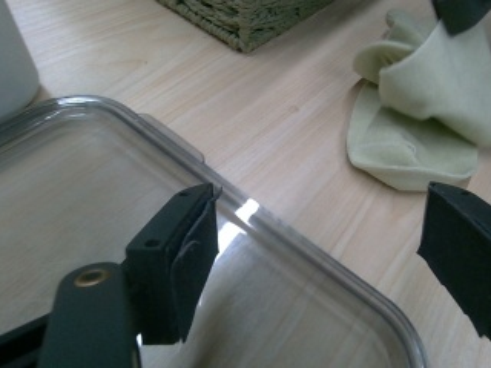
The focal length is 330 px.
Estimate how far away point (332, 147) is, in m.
0.18
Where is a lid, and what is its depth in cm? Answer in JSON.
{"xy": [74, 172], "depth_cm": 14.4}
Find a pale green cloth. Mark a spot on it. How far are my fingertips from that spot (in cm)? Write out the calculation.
Where the fingertips would meet: pixel (319, 202), depth ≈ 11.2 cm
Pale green cloth: pixel (431, 114), depth ≈ 17.4 cm
Forward = object depth - fingertip depth = 17.4 - 11.2 = 6.2 cm
Right of the fingertips ≈ 6.5 cm
Down from the fingertips ≈ -4.3 cm
Straight-line distance = sqrt(forward^2 + right^2 + down^2) = sqrt(6.2^2 + 6.5^2 + (-4.3)^2) = 10.0 cm
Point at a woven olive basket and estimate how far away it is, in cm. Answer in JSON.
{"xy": [246, 22], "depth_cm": 19.1}
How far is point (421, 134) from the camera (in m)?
0.20
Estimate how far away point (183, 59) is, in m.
0.20
